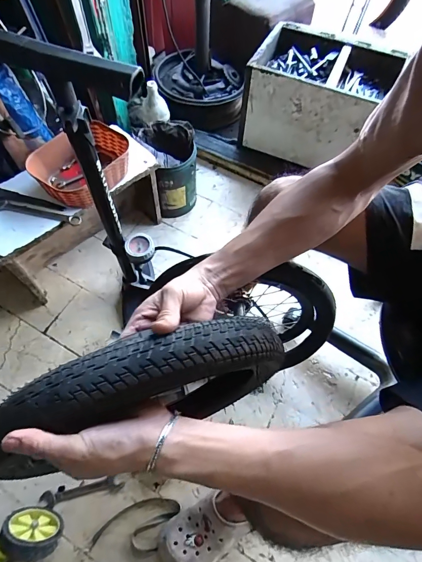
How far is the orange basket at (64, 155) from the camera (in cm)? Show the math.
Endpoints: (49, 195), (124, 135)
Physical size ≈ 22.4 cm
Apparent size = √((124 - 49)² + (195 - 135)²) = 96 px
Focal length ≈ 330 px
Distance from the camera = focal length × physical size / apparent size = 330 × 22.4 / 96 = 77.0 cm
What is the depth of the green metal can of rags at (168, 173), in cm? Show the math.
Endpoints: (156, 122), (189, 211)
Physical size ≈ 28.9 cm
Apparent size = √((189 - 156)² + (211 - 122)²) = 95 px
Distance from the camera = focal length × physical size / apparent size = 330 × 28.9 / 95 = 100.4 cm
